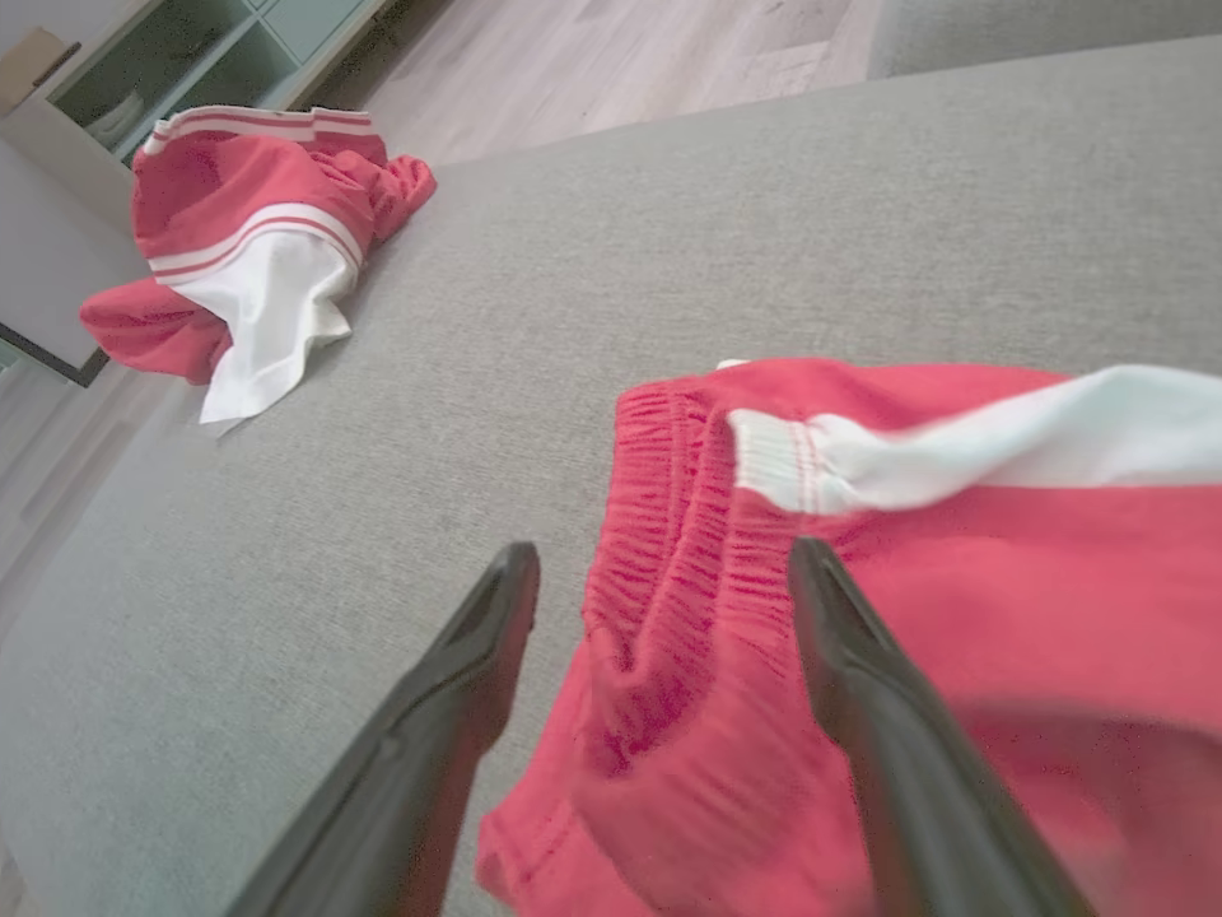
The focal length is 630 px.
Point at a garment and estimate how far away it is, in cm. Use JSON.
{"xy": [271, 189], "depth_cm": 33.4}
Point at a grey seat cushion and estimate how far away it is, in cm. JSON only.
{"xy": [1181, 201], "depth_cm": 15.9}
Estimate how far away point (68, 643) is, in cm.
33.2
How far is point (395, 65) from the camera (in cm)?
191.0
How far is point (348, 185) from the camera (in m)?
0.346
